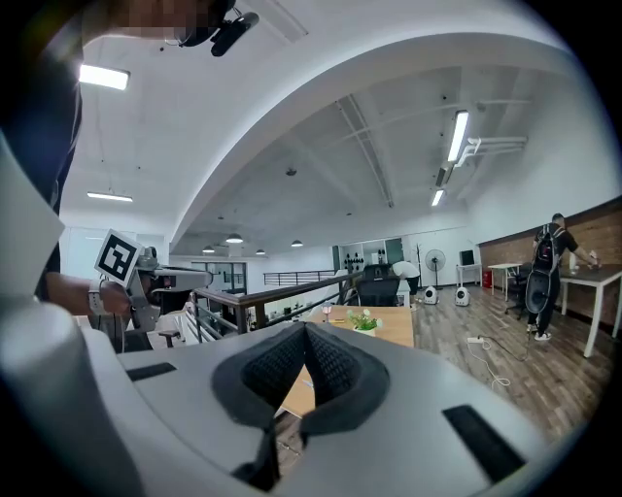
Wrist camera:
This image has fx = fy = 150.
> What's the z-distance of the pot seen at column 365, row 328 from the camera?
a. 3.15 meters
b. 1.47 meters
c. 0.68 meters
c. 0.68 meters
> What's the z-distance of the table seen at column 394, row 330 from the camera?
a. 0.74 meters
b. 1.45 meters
a. 0.74 meters
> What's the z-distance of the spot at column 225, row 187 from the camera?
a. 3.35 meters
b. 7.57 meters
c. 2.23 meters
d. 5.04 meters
a. 3.35 meters
